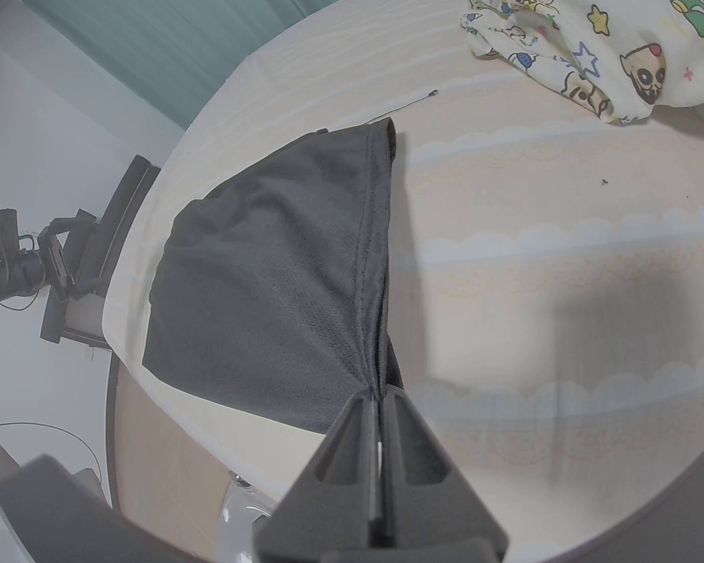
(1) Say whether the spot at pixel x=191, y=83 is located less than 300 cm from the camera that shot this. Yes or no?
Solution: yes
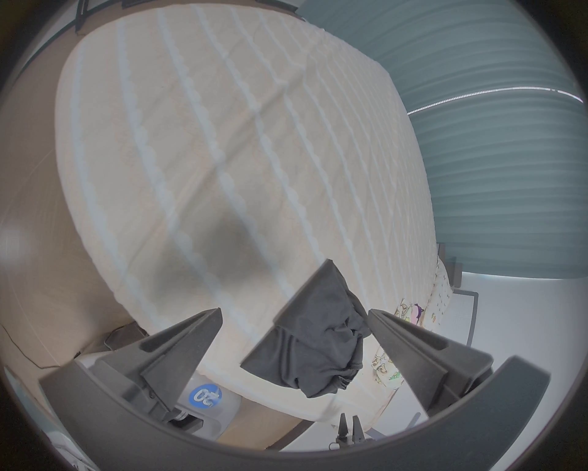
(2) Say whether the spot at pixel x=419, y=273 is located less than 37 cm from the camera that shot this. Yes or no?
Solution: no
